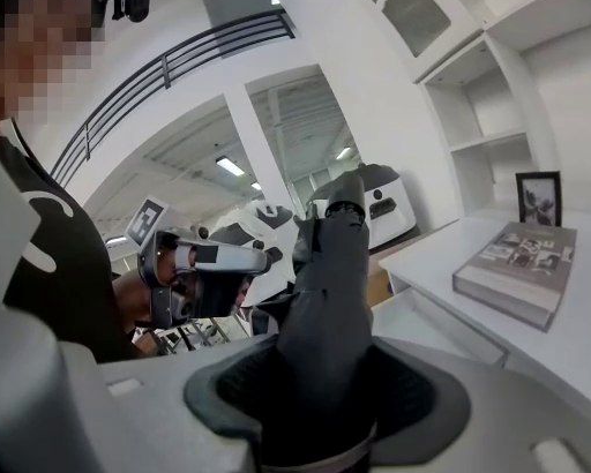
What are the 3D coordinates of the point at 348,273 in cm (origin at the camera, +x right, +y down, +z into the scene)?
(3.1, 2.2, 9.9)

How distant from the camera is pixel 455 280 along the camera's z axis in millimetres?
219

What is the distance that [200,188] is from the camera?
392.5cm

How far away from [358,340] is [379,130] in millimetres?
1443

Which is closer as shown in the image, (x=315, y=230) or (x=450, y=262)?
(x=315, y=230)

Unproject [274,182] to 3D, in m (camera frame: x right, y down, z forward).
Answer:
(-0.204, -0.498, 1.615)

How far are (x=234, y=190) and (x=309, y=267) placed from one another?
481.2cm

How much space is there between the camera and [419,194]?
3.100ft

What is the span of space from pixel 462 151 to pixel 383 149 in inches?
32.30

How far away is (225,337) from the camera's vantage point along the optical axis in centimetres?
219.6

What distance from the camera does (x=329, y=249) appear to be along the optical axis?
10.7 cm

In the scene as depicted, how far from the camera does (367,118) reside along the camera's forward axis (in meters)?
1.159

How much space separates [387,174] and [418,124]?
339 mm

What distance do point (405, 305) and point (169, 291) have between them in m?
0.598

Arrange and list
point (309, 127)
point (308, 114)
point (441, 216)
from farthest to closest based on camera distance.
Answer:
point (309, 127) > point (308, 114) > point (441, 216)

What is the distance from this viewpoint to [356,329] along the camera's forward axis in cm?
8.3

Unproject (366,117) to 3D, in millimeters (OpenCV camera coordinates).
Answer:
(522, -961, 1170)

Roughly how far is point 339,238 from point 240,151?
3.655 m

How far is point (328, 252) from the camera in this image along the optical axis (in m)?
0.107

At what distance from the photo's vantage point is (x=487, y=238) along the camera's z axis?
292 millimetres

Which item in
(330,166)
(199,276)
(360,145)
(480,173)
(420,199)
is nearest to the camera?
(199,276)

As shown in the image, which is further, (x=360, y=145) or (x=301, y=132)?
(x=301, y=132)

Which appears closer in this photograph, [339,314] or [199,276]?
[339,314]
